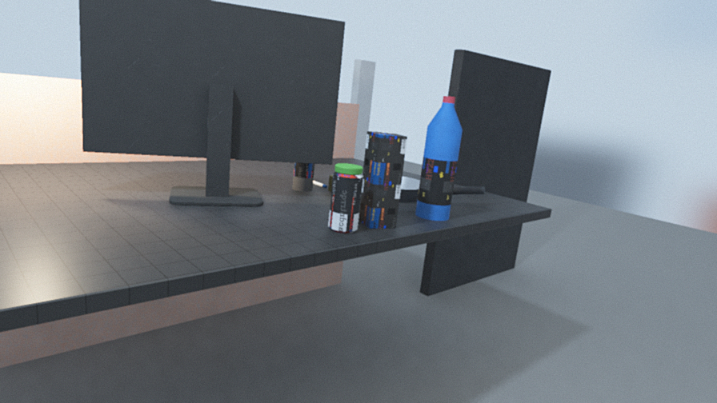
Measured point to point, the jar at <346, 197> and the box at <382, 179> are 10.7 cm apart.
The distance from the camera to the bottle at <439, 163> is 118.0 cm.
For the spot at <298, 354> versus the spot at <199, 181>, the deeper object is the spot at <298, 354>.
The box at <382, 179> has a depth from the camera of 105.7 cm.
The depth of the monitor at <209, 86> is 110.8 cm.
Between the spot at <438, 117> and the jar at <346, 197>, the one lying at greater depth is the spot at <438, 117>.
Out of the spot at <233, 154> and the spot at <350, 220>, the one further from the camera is the spot at <233, 154>.
